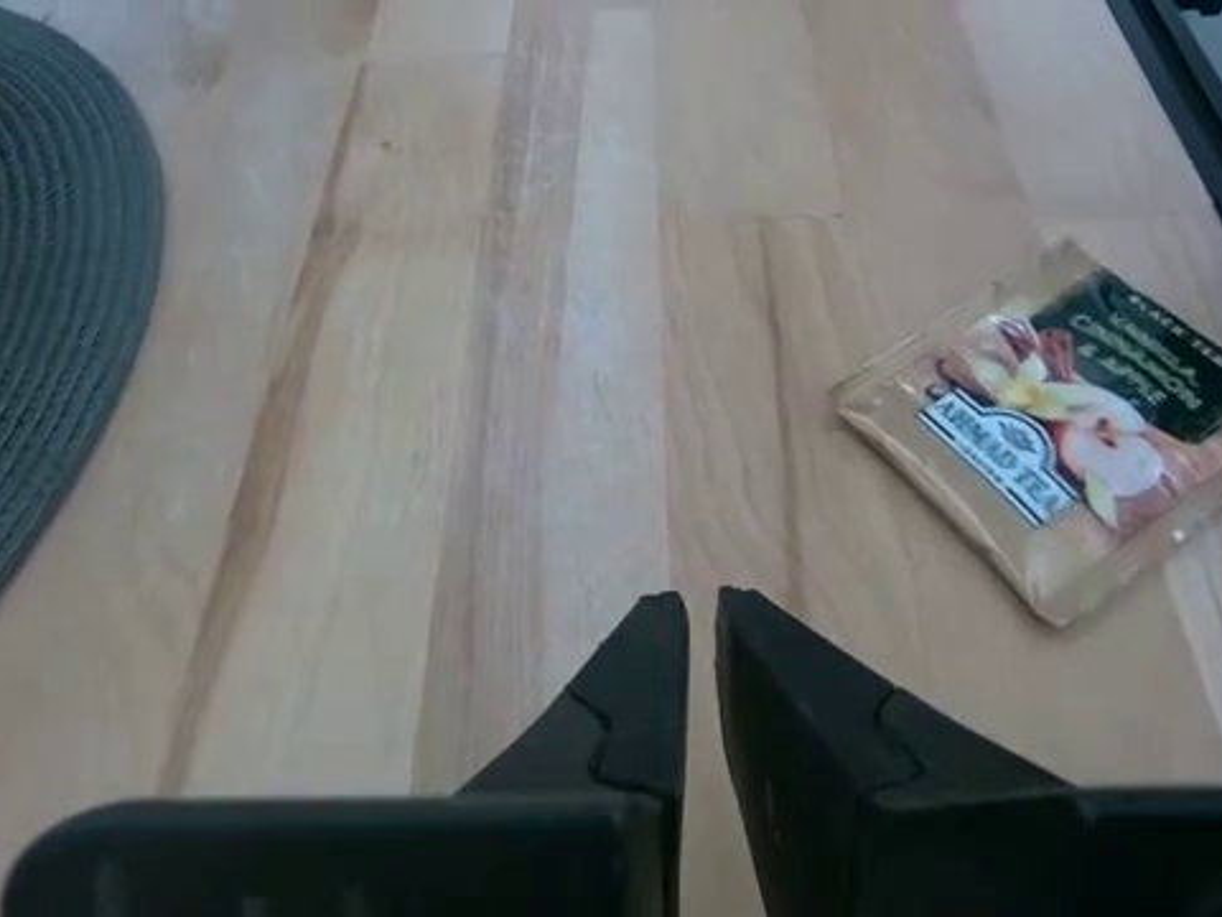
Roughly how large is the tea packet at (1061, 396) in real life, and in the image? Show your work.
Real size ≈ 6.5 cm
Edge pixels: (969, 303), (1194, 532)
Size in the image = √((1194 − 969)² + (532 − 303)²) = 321 px
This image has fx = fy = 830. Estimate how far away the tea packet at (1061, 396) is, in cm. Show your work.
Depth = focal length × real size / size in the image = 830 × 6.5 / 321 = 16.8 cm
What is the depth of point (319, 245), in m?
0.216
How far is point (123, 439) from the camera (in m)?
0.187
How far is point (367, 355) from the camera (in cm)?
19.5
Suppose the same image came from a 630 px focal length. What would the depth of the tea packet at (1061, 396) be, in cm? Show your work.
Depth = focal length × real size / size in the image = 630 × 6.5 / 321 = 12.8 cm
